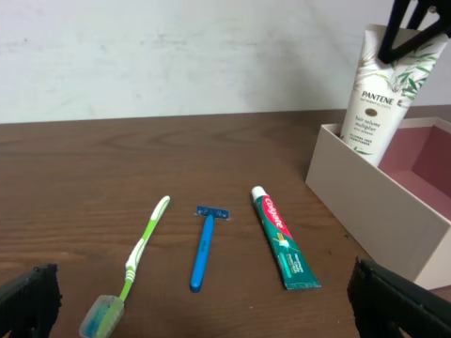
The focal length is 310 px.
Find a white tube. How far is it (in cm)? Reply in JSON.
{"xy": [387, 84], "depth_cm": 30.5}
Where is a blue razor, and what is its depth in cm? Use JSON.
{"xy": [211, 212], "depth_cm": 36.5}
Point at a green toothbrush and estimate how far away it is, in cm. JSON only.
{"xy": [105, 313], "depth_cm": 24.7}
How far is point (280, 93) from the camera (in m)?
0.641
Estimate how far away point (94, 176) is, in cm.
43.5
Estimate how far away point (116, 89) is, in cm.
57.0
